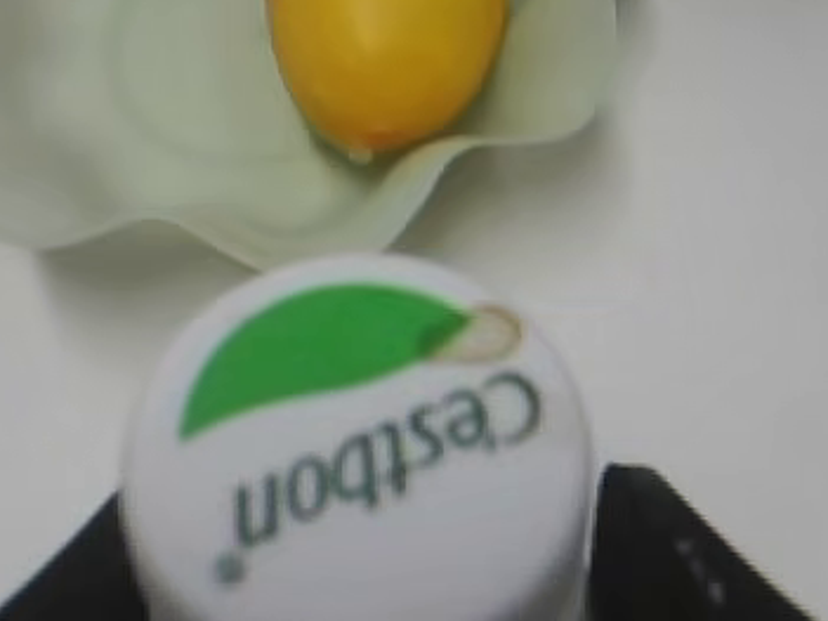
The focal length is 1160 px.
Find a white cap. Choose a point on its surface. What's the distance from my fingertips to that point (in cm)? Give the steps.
Where the fingertips would meet: at (394, 582), depth ~ 12.0 cm
White cap: at (359, 492), depth ~ 7.5 cm
Forward = object depth - fingertip depth = 7.5 - 12.0 = -4.5 cm
Right of the fingertips ~ -0.3 cm
Down from the fingertips ~ -1.9 cm
Total distance = sqrt(forward**2 + right**2 + down**2) = sqrt((-4.5)**2 + (-0.3)**2 + (-1.9)**2) = 4.9 cm
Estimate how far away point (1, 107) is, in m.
0.310
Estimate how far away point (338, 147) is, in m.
0.323
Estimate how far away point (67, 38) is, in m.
0.352
